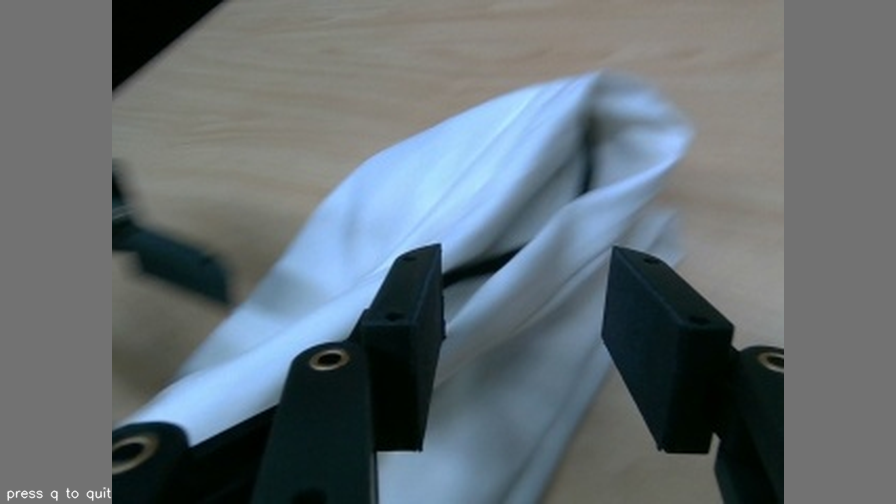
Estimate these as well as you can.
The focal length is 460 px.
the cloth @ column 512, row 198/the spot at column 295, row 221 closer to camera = The cloth @ column 512, row 198
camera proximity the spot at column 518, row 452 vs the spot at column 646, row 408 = The spot at column 646, row 408
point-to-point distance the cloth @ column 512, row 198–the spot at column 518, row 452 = 3.5 in
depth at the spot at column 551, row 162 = 6.7 in
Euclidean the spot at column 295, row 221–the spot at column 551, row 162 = 6.7 in
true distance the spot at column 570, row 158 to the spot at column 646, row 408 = 4.6 in
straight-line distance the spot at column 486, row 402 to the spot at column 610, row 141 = 4.4 in
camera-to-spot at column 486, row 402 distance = 6.5 in
